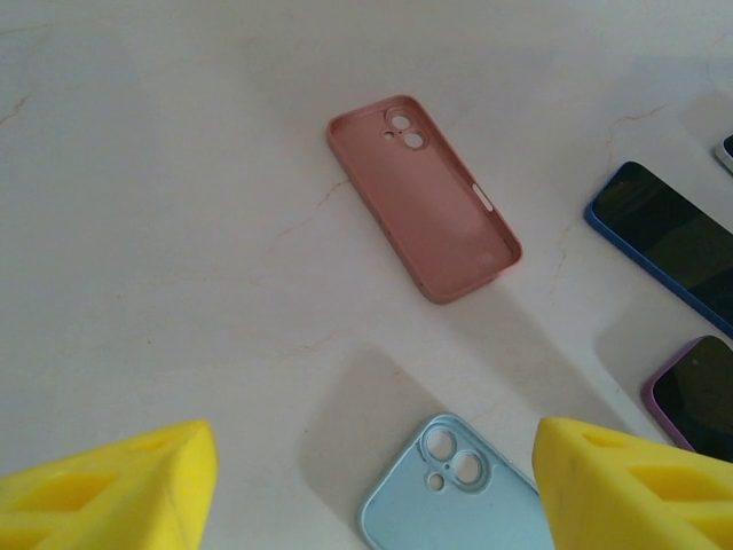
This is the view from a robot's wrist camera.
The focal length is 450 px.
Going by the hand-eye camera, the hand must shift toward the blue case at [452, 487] down.
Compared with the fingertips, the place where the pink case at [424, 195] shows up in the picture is higher.
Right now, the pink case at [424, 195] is 23.2 cm from the gripper tips.
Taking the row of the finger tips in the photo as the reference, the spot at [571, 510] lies below it.
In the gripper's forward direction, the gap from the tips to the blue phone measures 21.8 cm.
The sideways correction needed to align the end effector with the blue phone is 19.9 cm to the right.
